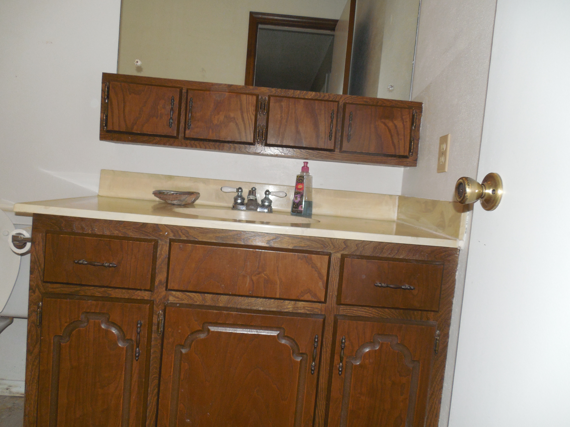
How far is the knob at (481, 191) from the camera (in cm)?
73.7
